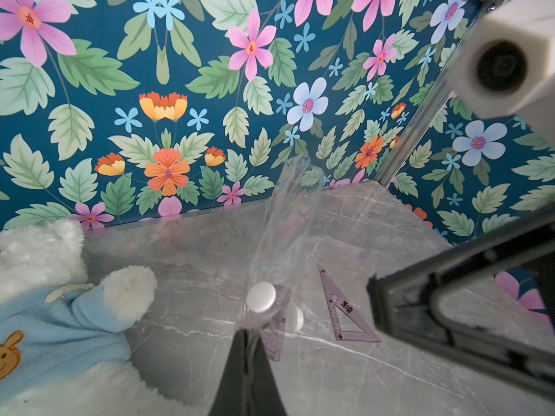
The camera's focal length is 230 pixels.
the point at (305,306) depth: 35.4 cm
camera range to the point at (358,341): 34.1 cm
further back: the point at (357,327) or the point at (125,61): The point at (357,327)
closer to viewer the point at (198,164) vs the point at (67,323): The point at (67,323)
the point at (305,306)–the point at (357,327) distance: 8.0 cm
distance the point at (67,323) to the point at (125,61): 26.2 cm
